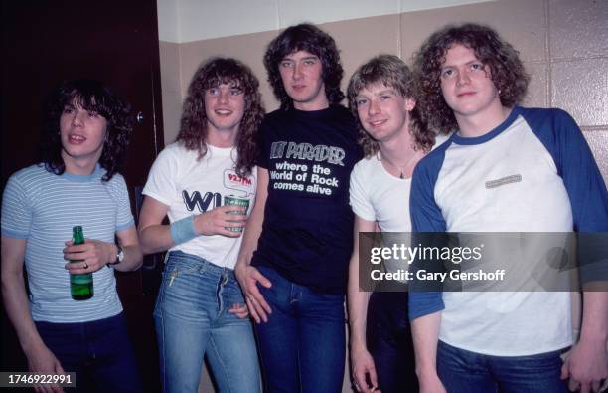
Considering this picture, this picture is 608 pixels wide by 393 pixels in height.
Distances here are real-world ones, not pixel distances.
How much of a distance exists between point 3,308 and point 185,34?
1586 mm

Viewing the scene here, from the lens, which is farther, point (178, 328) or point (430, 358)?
point (178, 328)

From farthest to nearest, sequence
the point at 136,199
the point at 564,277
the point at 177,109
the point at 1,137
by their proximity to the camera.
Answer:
the point at 177,109 → the point at 136,199 → the point at 1,137 → the point at 564,277

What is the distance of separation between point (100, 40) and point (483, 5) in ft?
5.27

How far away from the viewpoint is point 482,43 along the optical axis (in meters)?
1.22

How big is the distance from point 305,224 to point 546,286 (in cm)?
77

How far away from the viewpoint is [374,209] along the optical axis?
1.43 metres

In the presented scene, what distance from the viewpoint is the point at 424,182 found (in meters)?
1.24

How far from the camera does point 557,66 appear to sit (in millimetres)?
1596

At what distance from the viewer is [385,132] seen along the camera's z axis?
135 centimetres

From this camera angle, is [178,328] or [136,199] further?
[136,199]

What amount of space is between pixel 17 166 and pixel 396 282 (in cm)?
137

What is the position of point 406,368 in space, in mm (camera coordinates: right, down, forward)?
(370, 619, 1407)

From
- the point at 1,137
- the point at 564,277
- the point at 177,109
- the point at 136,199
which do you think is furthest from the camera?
the point at 177,109

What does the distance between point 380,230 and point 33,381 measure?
49.2 inches

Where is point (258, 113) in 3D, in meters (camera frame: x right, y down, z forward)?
(-0.19, -0.35, 1.68)

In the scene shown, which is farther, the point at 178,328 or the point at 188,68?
the point at 188,68

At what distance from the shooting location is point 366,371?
143cm

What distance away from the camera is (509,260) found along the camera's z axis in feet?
3.54

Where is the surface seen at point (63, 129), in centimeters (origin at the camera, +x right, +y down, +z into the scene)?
(-80, -22, 130)

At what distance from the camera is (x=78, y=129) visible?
4.28 feet

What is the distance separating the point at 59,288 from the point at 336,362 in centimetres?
98

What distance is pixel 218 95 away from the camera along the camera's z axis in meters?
1.58
